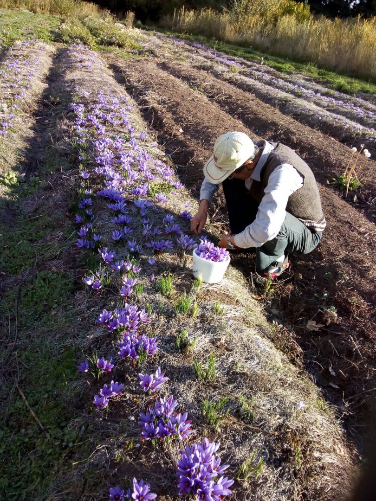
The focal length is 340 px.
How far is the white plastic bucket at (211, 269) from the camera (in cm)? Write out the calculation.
Opposite edges: (192, 261), (230, 261)
True size: about 33.6 cm
Apparent size = 230 - 192 = 38 px
Depth = focal length * true size / apparent size = 340 * 33.6 / 38 = 300.6 cm
